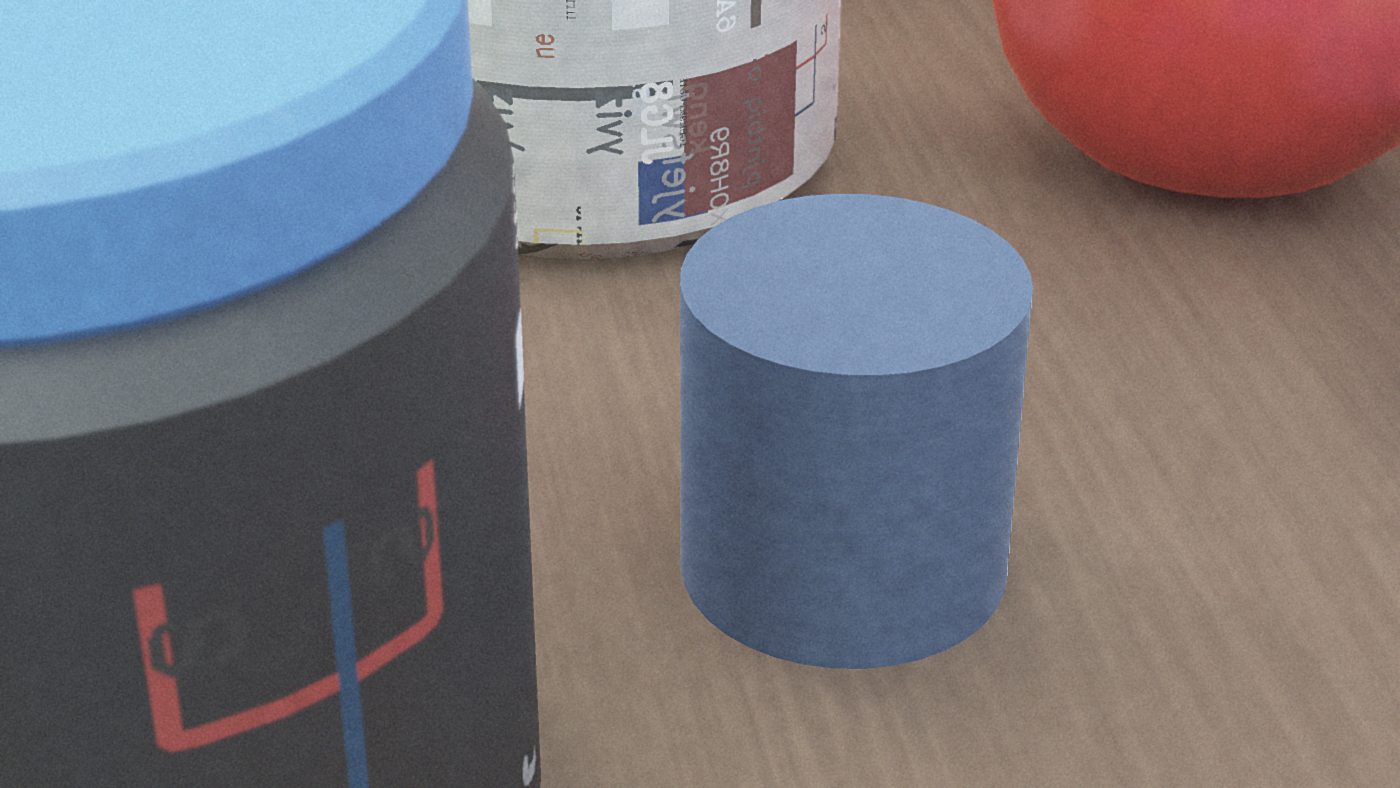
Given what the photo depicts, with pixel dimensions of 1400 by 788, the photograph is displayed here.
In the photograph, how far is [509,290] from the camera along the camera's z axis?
0.22 metres

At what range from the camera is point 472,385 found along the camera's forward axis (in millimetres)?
215

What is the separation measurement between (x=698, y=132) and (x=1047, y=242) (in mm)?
58

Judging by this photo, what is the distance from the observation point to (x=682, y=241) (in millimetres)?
368

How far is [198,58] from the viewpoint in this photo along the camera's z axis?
0.20 meters

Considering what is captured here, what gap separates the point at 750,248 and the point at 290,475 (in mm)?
102

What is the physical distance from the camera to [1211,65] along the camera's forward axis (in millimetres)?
346

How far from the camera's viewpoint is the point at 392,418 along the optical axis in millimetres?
205

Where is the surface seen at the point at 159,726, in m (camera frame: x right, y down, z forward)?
(-0.045, 0.028, 0.205)

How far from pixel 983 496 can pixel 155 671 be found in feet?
0.37

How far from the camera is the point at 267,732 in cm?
21.0

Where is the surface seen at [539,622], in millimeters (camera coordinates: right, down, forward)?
(-19, 27, 297)

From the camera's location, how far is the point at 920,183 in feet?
1.27

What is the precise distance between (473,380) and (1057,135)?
20.6 centimetres

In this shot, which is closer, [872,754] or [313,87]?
[313,87]

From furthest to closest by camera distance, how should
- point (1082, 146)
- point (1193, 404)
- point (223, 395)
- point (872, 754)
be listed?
point (1082, 146) → point (1193, 404) → point (872, 754) → point (223, 395)

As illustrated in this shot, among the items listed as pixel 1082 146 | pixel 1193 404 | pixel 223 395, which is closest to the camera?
pixel 223 395

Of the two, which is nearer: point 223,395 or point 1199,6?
point 223,395

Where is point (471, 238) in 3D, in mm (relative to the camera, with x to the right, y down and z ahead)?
(-19, -13, 211)

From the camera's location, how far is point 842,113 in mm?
408

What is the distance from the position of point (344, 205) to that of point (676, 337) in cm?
15.7

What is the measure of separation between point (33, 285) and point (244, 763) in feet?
0.16
